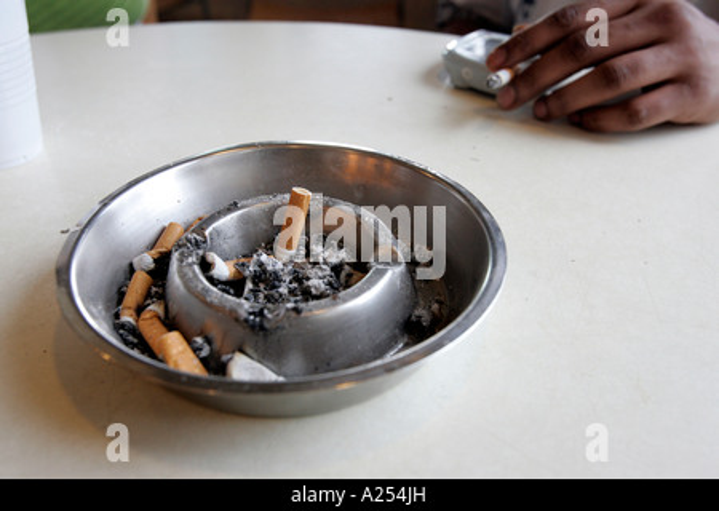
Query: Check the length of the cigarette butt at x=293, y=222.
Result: 2.7 centimeters end to end.
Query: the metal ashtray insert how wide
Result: Approximately 8.0 centimeters.
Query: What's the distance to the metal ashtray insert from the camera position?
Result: About 34.0 centimeters from the camera.
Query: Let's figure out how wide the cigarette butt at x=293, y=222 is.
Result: Roughly 0.7 centimeters.
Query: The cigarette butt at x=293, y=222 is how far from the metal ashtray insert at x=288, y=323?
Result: ~5.4 centimeters
